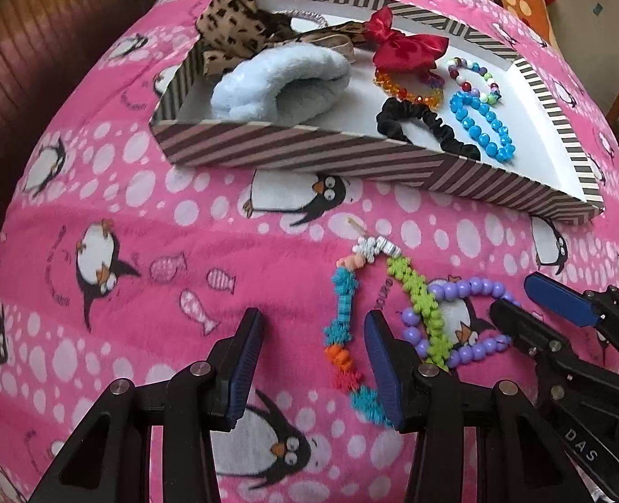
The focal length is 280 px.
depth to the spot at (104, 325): 11.0 centimetres
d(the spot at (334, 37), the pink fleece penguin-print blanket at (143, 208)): 16.6 centimetres
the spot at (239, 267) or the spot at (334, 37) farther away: The spot at (334, 37)
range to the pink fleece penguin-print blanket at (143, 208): 13.3 centimetres
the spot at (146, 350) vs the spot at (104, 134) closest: The spot at (146, 350)
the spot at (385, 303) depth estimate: 12.9 centimetres
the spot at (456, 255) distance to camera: 14.1 centimetres
